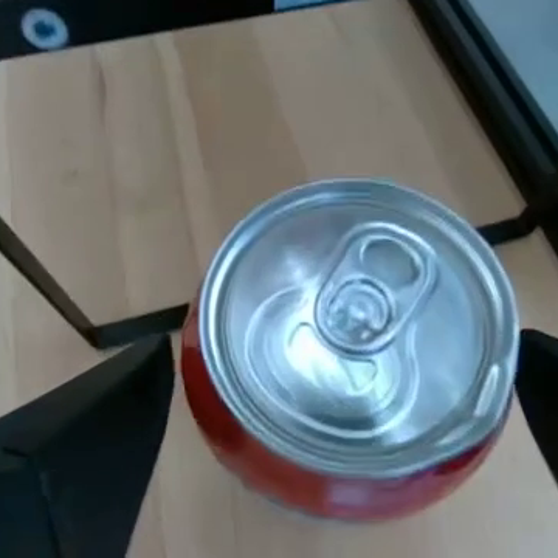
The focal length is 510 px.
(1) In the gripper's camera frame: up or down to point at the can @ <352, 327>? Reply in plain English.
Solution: To point right at the can @ <352, 327>, the image-frame shift for the gripper is up.
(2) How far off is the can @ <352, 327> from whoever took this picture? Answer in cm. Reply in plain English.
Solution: The distance between the lens and the can @ <352, 327> is 8.2 centimetres.
